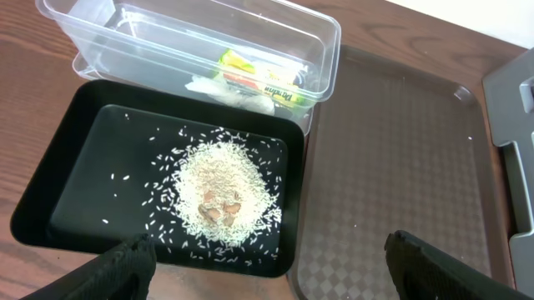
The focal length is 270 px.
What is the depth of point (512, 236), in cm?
39.5
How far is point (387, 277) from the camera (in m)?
0.335
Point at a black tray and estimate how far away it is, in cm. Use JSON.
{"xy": [119, 113], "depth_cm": 34.3}
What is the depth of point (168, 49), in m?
0.277
